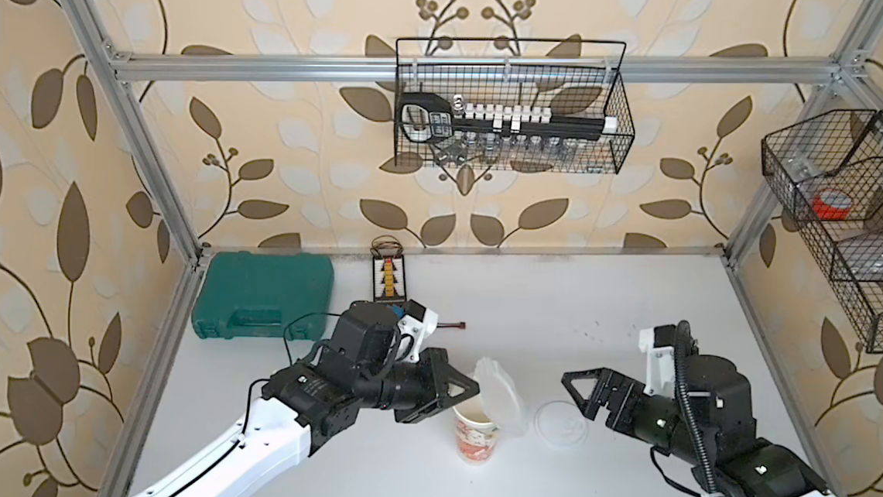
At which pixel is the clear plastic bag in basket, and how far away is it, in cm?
(869, 254), 80.6 cm
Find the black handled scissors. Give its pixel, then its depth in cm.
(432, 103), 81.7 cm
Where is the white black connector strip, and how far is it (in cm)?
(484, 114), 83.1 cm
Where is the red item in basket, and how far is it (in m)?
(826, 210), 0.832 m
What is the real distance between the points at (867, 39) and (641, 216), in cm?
45.1
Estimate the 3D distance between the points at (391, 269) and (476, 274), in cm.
18.3
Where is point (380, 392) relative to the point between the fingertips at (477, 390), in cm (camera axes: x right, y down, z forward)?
-11.9, -1.2, -10.4
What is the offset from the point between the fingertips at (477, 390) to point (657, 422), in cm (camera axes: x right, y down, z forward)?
20.1, 2.4, -9.1
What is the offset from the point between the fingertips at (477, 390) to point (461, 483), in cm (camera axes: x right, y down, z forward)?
-1.1, 17.3, 16.6
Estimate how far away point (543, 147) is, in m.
0.90
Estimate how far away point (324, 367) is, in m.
0.62
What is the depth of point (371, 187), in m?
1.14
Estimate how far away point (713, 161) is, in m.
1.10
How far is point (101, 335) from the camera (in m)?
0.97
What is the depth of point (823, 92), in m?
0.95
